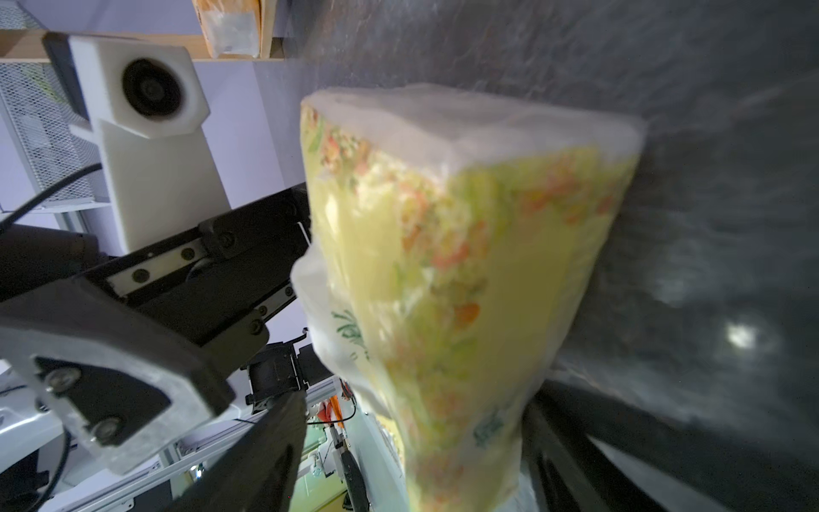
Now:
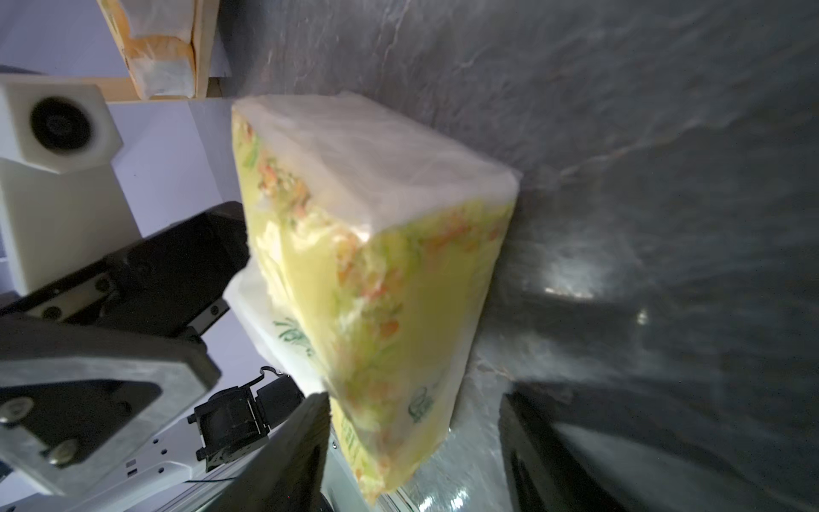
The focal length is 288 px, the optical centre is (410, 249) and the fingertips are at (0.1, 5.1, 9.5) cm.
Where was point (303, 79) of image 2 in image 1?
[367, 22]
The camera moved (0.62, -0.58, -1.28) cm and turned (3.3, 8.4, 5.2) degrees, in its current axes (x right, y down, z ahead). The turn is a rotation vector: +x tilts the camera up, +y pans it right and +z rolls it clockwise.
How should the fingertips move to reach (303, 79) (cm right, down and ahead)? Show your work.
Same point in image 1: (367, 22)
Lens distortion: small
With the camera's turn undone = (367, 22) rotated by (-3.3, -8.4, -5.2) degrees = (306, 47)
Parallax in y = 47 - 79 = -32 px
Pixels from centre = 47 - 249 = -202 px
Depth = (focal length * move down - pixels from centre * move ahead) / parallax = (288 * (-0.58) - (-202) * (-1.28)) / (-32) = (-167.04 - 258.56) / (-32) = -425.6 / (-32) = 13.3 cm
Right of the camera ~ -4.9 cm
Down from the camera ~ -7.4 cm
Offset = (right, down, depth) - fingertips = (-4.9, -7.4, 13.3) - (0.1, 5.1, 9.5) = (-5.0, -12.5, 3.8) cm
Would the fingertips close on that exact spot? no
